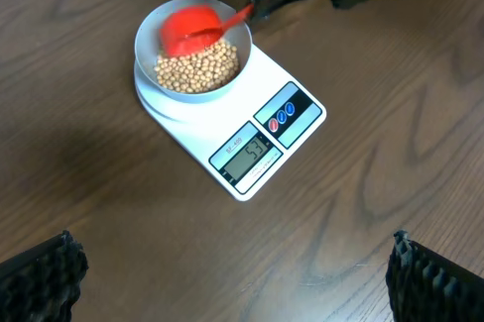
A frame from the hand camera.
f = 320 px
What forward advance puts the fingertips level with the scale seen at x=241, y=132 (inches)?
10.4 in
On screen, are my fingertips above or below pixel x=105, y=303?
Above
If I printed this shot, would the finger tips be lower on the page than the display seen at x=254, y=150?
Yes
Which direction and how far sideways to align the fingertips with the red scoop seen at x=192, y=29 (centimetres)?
Left 4.3 cm
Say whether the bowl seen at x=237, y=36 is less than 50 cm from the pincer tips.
Yes
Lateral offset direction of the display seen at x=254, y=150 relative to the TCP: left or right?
Right
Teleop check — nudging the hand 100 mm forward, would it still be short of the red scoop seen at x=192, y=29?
Yes
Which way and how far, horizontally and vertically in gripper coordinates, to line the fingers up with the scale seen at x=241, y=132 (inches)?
Right 0.1 in; down 3.1 in
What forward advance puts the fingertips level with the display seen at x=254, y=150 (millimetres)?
253 mm
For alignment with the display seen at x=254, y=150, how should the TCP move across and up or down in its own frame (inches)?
Right 0.7 in; down 3.7 in
